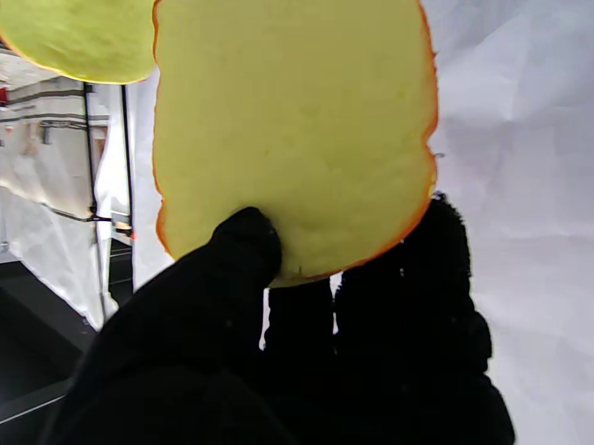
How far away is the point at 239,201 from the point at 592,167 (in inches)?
23.93

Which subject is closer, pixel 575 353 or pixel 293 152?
pixel 293 152

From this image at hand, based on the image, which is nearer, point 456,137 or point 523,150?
point 523,150

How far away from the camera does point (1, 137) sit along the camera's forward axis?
2498mm

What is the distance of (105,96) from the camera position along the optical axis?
4.436 feet

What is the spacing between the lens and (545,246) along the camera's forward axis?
51.9cm

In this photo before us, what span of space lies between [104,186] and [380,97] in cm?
157.8

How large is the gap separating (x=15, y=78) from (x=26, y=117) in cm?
32.6

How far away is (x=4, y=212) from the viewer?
2608mm

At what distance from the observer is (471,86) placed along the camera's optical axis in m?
0.644

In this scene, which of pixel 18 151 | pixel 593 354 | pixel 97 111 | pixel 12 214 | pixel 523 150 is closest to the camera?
pixel 593 354

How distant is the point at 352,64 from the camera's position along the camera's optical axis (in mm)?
115

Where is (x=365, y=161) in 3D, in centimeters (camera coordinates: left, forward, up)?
(-2.2, 11.2, 2.0)

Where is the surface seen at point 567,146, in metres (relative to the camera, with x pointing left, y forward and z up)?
(-0.425, 0.535, 0.119)

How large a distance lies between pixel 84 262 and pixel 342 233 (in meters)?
1.781

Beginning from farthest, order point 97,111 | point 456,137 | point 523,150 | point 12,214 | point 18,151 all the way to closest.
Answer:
point 12,214 → point 18,151 → point 97,111 → point 456,137 → point 523,150

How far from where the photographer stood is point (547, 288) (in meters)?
0.503

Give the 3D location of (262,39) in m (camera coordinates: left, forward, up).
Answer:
(0.012, 0.116, 0.061)

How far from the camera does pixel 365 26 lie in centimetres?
11.6

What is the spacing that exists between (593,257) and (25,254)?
113.42 inches

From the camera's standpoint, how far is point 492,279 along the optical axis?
0.556 m

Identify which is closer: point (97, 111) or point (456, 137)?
point (456, 137)
